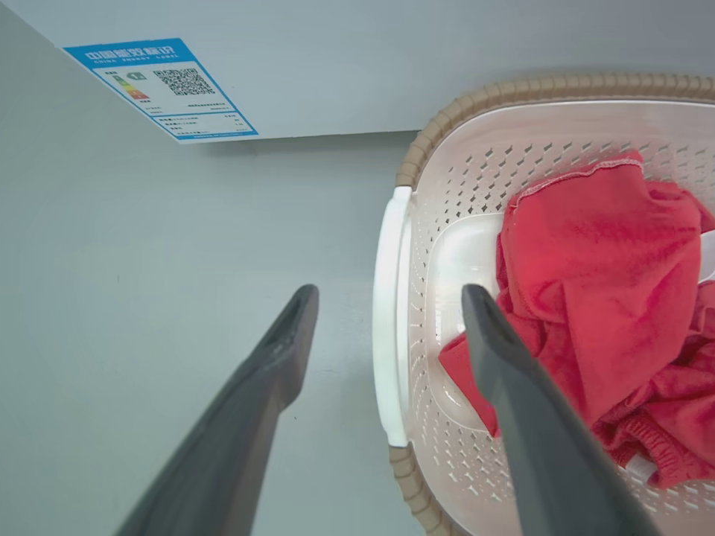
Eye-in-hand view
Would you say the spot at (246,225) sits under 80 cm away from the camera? Yes
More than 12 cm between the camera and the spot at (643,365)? Yes
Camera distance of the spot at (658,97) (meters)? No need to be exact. Roughly 0.18 m.
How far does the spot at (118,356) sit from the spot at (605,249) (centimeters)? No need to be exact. roughly 37 cm
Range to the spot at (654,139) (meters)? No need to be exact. 0.20 m or so.
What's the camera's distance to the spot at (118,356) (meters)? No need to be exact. That's 0.31 m.
